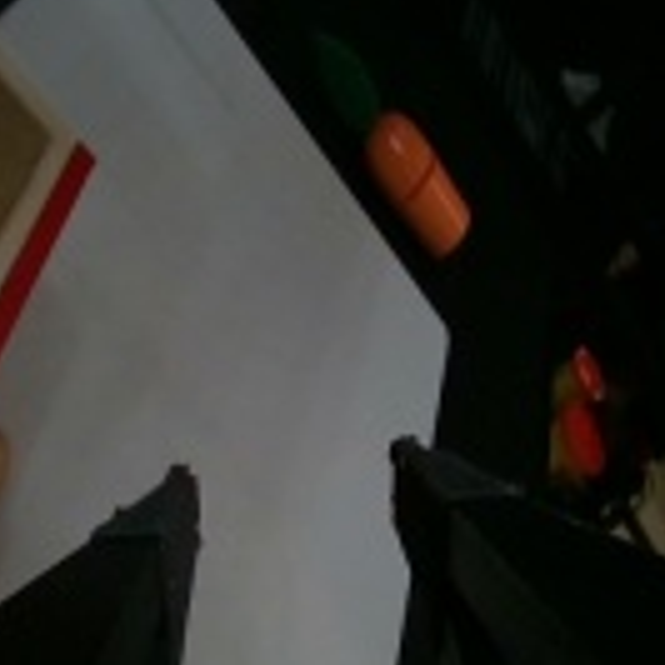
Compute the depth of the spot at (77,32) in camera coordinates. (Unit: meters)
0.372 m.
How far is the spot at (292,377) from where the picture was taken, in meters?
0.389 m.
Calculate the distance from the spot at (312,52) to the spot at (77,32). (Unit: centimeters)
17.2 cm.
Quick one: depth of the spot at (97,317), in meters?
0.321 m.
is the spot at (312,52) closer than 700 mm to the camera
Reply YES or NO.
YES.
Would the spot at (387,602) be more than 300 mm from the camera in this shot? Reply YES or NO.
YES.
